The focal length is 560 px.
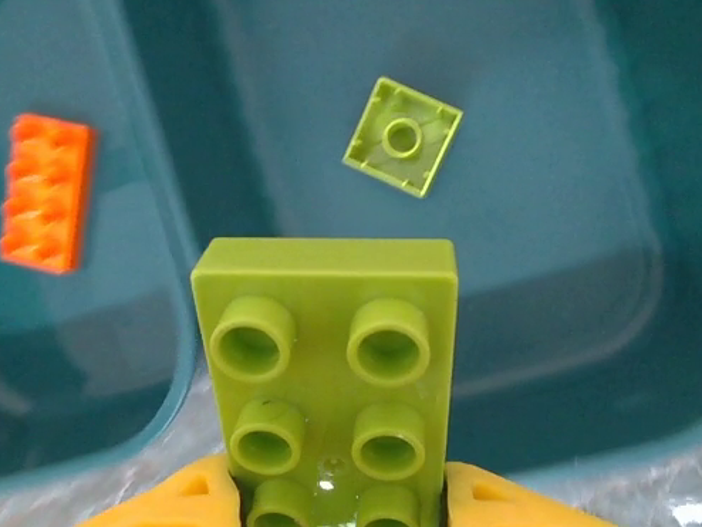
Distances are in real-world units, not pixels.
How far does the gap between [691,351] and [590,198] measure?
6.6 centimetres

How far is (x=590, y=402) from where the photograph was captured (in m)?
0.181

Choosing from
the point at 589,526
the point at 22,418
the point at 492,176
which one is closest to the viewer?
the point at 589,526

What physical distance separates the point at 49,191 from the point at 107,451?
12.0cm

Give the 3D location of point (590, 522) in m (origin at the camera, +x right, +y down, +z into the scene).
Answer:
(0.031, 0.033, 0.069)

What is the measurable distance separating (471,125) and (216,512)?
0.583 feet

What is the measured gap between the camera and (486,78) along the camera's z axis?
212 mm

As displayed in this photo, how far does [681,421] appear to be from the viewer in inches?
5.99

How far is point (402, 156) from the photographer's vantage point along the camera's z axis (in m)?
0.198

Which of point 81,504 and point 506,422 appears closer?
point 506,422

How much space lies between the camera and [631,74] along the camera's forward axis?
0.637 feet

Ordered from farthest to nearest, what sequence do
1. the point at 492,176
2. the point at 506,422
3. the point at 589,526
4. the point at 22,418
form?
the point at 22,418
the point at 492,176
the point at 506,422
the point at 589,526

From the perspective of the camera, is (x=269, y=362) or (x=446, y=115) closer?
(x=269, y=362)

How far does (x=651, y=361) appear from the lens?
7.22 inches

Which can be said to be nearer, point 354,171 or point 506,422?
point 506,422

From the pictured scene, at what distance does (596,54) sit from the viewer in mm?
203

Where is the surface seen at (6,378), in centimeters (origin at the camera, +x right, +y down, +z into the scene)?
(-16.5, 5.5, 26.2)

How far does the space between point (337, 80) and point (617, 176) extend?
113 mm

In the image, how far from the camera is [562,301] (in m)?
0.213

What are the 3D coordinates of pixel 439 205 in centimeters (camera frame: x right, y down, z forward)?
(3.5, -2.3, 21.9)

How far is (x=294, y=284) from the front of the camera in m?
0.067

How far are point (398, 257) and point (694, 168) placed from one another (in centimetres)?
14.8
